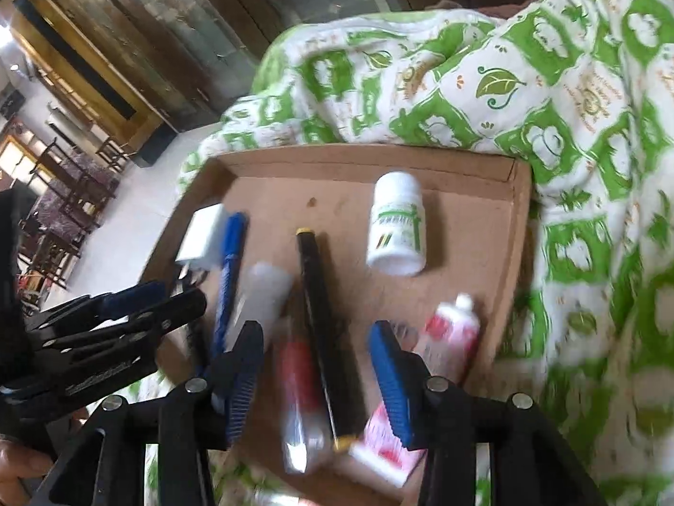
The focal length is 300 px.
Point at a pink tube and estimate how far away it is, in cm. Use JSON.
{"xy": [454, 331], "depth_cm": 13.3}
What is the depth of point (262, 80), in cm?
29.7
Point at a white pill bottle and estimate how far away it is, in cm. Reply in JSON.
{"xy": [397, 226], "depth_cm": 16.5}
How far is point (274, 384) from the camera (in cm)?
19.1
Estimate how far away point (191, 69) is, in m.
1.500
